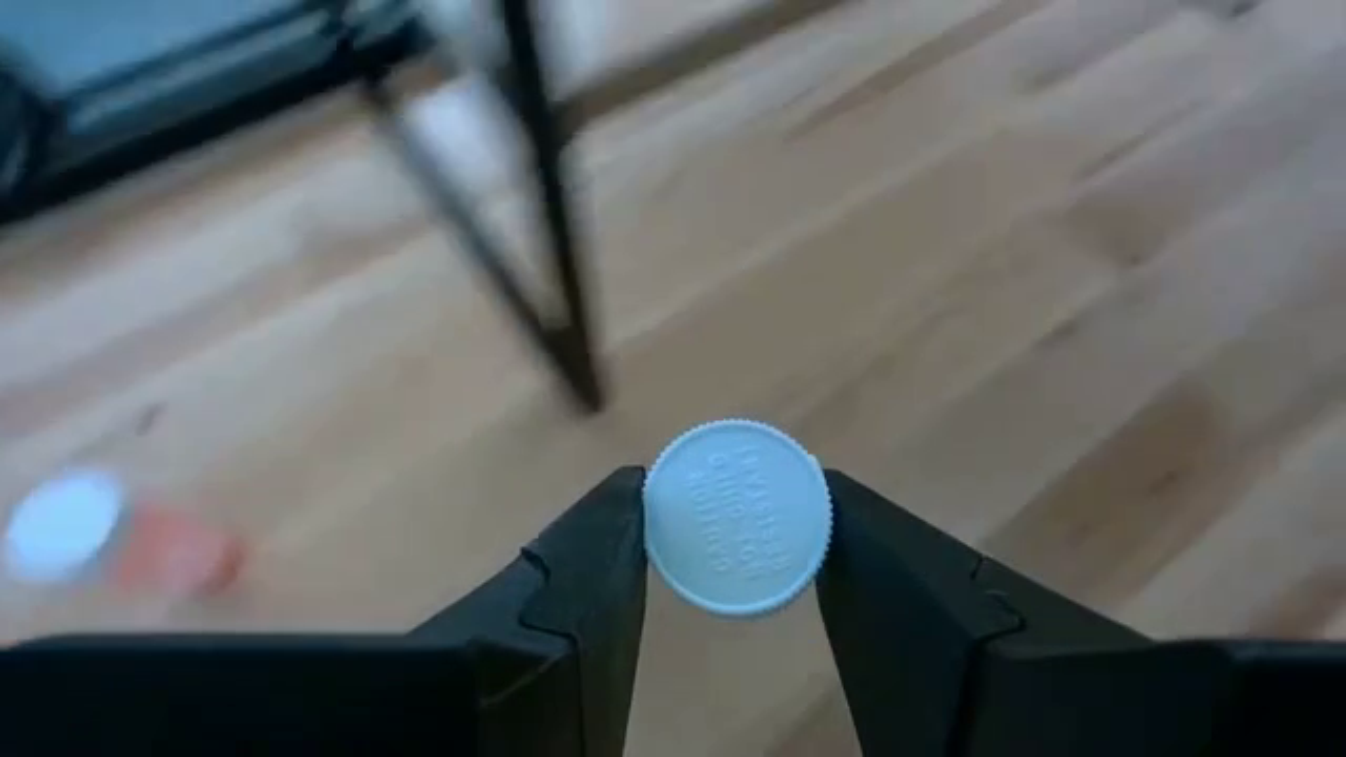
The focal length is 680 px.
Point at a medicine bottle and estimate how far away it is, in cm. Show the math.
Location: (735, 518)
Edge pixels: (737, 419), (737, 617)
Apparent size = 617 - 419 = 198 px
Actual size ≈ 2.7 cm
Distance = focal length × actual size / apparent size = 680 × 2.7 / 198 = 9.3 cm
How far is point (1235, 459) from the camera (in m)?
0.251
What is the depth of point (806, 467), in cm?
9.6
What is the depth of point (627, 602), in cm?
8.0
